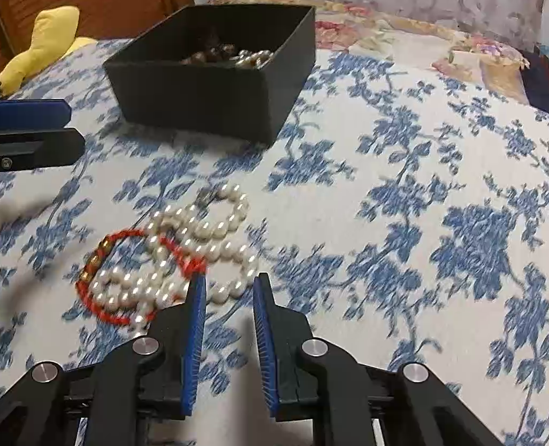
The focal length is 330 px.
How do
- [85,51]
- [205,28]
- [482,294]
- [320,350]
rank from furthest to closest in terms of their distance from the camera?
[85,51], [205,28], [482,294], [320,350]

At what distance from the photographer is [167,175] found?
0.200 meters

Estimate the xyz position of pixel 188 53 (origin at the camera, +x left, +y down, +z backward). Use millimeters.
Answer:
(80, -165, -282)

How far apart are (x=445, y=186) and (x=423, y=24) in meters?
1.227

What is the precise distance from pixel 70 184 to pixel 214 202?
11.2 cm

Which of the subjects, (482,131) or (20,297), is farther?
(482,131)

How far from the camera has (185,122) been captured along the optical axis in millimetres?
218

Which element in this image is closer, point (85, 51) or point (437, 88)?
point (437, 88)

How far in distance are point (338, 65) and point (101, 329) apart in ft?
0.914

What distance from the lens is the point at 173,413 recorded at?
6.5 centimetres

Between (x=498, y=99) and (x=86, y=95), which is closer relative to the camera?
(x=498, y=99)

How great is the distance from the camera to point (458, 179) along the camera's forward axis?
18.6cm

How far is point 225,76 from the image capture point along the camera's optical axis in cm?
17.4

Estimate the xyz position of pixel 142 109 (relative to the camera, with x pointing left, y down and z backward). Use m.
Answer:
(0.097, -0.085, -0.222)

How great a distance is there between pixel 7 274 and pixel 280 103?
20.9 centimetres

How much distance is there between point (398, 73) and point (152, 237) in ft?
0.812

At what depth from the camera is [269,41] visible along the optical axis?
265mm

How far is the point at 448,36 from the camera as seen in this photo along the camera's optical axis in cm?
97.1

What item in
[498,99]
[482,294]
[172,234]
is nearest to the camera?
[482,294]

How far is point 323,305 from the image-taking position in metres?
0.145

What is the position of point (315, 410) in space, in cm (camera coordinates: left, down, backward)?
(-1.1, 4.5, -6.9)

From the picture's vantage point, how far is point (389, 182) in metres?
0.187

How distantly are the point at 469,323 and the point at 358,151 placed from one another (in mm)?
124
